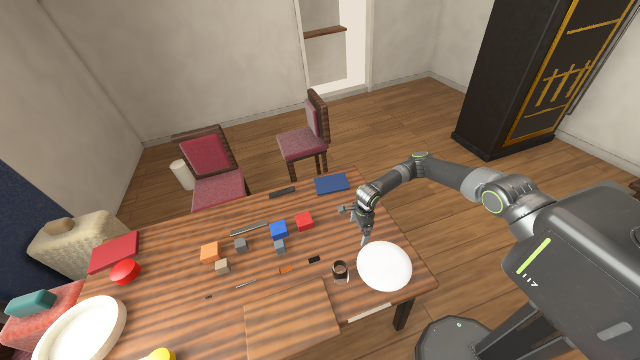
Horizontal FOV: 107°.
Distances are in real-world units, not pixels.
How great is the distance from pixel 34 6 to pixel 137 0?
0.936m

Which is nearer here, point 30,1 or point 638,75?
point 638,75

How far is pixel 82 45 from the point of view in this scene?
112.25 inches

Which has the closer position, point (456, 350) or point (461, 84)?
point (456, 350)

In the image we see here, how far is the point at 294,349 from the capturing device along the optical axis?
0.936 meters

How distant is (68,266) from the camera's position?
169.3 centimetres

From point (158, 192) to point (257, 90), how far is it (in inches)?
80.50

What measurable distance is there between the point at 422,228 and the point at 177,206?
2.603 metres

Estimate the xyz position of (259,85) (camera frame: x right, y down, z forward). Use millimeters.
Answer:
(-948, -1481, 3756)

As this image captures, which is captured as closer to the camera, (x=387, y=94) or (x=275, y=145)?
(x=275, y=145)

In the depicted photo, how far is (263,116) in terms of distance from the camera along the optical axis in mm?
4059

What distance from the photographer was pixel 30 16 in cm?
239.0

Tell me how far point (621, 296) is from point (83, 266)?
262.8cm

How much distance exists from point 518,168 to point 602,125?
35.13 inches

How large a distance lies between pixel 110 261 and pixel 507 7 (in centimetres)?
341.6

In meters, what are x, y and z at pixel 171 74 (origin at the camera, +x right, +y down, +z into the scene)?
(-2.050, -1.456, 3.307)

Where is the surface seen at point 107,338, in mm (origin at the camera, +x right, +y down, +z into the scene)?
(-895, 667, 1009)

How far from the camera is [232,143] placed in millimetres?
3584

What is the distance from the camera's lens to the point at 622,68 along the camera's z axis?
220.9 centimetres

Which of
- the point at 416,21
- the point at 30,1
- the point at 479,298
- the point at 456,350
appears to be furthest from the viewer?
the point at 416,21

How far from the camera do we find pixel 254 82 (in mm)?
3706

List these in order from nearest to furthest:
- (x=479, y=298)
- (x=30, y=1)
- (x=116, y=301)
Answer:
(x=116, y=301), (x=479, y=298), (x=30, y=1)

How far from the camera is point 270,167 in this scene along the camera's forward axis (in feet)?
10.017
